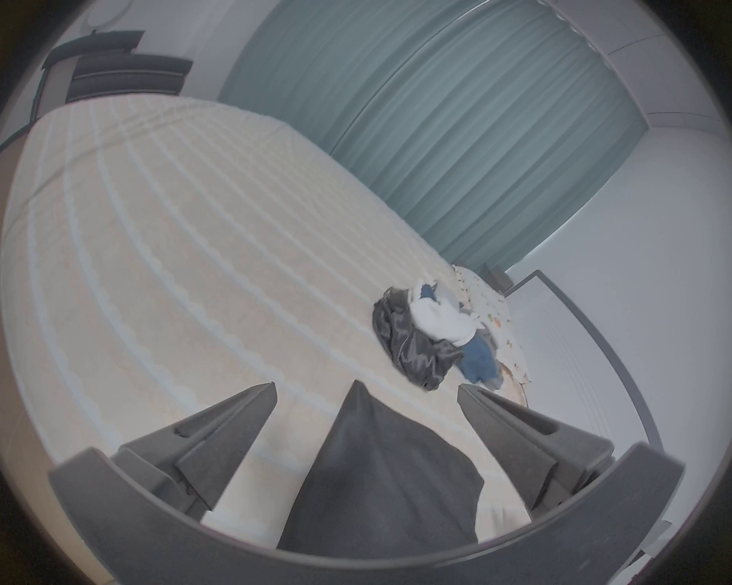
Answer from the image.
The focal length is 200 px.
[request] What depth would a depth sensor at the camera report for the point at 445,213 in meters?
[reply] 1.38 meters
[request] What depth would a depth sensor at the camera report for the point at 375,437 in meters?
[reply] 0.21 meters
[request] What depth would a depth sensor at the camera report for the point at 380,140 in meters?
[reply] 1.24 meters
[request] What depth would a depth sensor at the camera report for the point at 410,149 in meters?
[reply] 1.22 meters
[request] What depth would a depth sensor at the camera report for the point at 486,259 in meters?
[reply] 1.46 meters
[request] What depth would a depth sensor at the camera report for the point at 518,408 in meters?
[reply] 0.05 meters
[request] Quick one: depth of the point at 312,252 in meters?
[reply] 0.38 meters
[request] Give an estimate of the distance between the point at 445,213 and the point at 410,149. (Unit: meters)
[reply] 0.54 meters
